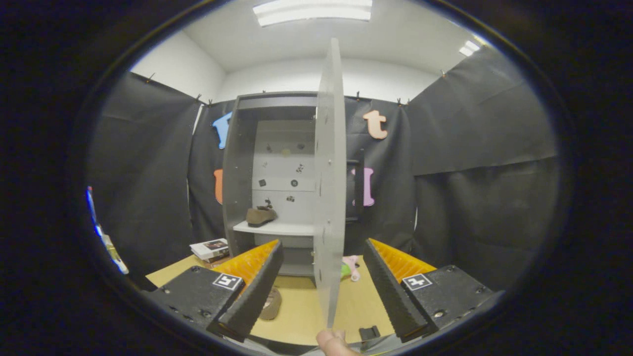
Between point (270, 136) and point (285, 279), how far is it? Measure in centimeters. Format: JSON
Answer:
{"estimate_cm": 88.1}
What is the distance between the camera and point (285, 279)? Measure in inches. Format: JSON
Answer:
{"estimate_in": 25.8}
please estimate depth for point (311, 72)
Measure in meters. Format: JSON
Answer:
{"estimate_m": 1.267}
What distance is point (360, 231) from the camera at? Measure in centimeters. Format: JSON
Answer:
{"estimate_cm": 110.6}
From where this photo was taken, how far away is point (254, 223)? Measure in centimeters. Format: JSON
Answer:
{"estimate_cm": 59.4}
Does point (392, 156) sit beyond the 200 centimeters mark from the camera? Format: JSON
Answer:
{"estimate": false}
